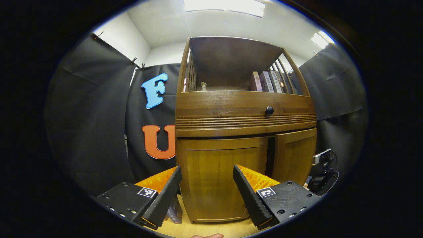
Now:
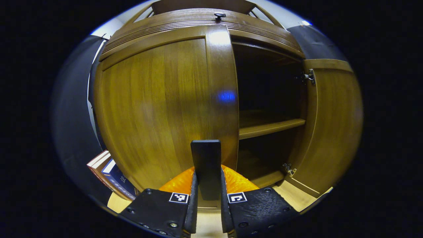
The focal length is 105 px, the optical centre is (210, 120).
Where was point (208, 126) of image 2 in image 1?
hidden
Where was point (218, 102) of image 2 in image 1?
hidden
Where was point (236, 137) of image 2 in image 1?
hidden
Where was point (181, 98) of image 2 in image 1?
hidden
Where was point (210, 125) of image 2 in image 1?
hidden
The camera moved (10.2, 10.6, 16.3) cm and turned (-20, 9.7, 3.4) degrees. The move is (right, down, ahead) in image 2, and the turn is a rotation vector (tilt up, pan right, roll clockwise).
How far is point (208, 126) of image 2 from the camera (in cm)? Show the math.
In image 1: hidden, so can't triangulate
Estimated depth ≈ 13.0 cm
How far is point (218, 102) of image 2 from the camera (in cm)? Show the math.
In image 1: hidden, so can't triangulate
Estimated depth ≈ 12.3 cm
